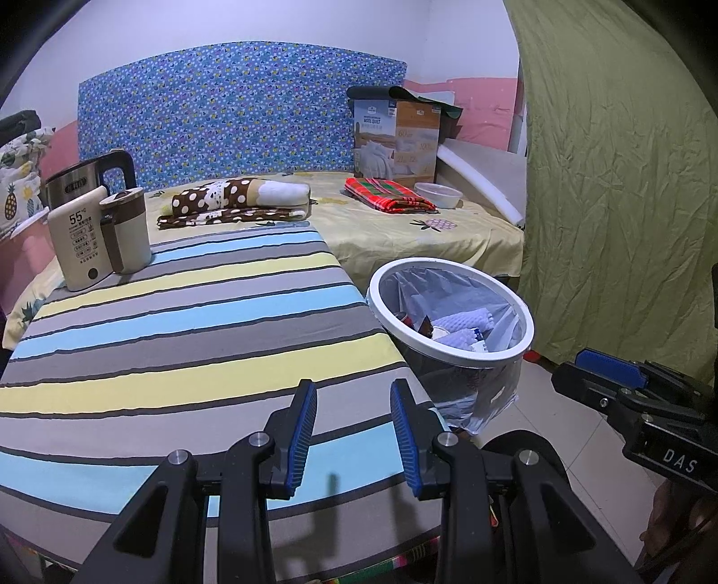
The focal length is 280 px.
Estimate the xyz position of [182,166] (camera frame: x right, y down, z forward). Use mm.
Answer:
(-909, -777, 1084)

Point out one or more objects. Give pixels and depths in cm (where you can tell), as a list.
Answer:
- white bowl (437,194): 110.7 cm
- green tent (619,179)
- steel kettle (85,179)
- red plaid cloth (388,193)
- white-rimmed trash bin (529,330): 31.9 cm
- striped table (179,341): 25.3 cm

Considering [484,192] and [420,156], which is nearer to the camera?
[484,192]

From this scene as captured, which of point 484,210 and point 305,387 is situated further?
point 484,210

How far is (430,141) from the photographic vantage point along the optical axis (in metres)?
1.18

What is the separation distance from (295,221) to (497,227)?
2.472 ft

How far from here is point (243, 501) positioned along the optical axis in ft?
0.17

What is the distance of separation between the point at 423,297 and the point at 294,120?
1335 mm

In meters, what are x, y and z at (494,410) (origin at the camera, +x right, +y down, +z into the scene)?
(0.193, 0.133, 0.334)

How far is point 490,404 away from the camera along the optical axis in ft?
1.07

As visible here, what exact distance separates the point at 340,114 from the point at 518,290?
52.04 inches

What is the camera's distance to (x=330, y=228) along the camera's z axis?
0.75 m

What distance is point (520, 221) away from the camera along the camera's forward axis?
94.1 centimetres

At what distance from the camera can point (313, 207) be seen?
35.96 inches

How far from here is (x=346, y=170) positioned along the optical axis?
1.51 meters

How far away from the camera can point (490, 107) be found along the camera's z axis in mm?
957

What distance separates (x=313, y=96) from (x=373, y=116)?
375mm

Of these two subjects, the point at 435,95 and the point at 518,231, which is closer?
the point at 518,231
